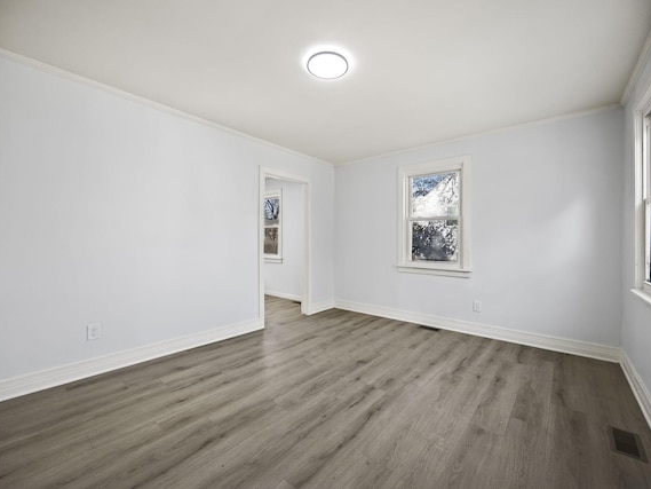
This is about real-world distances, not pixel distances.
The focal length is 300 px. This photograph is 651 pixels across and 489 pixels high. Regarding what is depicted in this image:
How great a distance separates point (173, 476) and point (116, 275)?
1954 mm

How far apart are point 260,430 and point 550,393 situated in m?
2.22

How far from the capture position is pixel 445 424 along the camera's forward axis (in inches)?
75.6

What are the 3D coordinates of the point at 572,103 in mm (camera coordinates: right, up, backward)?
(2447, 1390, -2838)

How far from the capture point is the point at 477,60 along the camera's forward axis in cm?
220

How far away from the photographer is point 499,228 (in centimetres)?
354

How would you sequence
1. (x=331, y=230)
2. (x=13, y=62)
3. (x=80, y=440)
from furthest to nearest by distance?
(x=331, y=230)
(x=13, y=62)
(x=80, y=440)

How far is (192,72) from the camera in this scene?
2466mm

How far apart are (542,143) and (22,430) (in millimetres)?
5114

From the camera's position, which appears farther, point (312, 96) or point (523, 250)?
point (523, 250)

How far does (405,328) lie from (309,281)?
5.55 ft

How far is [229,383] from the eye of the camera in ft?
8.32

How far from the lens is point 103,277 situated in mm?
2740

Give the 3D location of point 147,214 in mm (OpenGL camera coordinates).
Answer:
(-1775, 296, -3020)

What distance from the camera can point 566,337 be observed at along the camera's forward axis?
10.1ft

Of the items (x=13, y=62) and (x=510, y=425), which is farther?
(x=13, y=62)

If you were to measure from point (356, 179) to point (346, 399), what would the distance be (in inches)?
142

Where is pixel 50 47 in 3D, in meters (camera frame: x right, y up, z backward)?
(-1.97, 1.41, -2.20)

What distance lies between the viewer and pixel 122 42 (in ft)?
6.95

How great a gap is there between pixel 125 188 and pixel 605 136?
476cm

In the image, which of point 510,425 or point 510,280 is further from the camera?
point 510,280

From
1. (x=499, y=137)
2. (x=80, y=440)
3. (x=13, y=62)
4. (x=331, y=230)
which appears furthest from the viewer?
(x=331, y=230)

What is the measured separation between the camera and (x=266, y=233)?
6.45 metres
